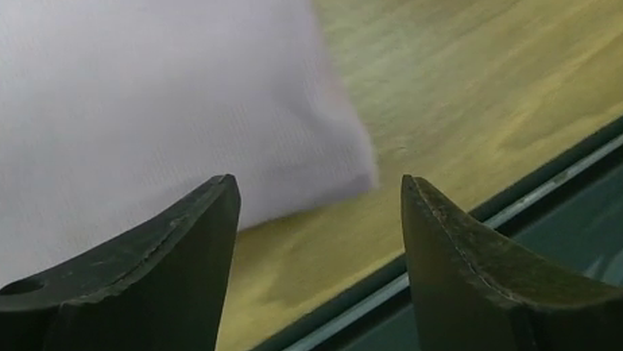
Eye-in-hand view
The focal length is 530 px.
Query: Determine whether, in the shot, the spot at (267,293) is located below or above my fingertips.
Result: In the shot, the spot at (267,293) is below the fingertips.
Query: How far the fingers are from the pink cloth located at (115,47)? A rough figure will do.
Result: The gap is 7 cm.
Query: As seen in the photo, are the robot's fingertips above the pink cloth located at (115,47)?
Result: No.
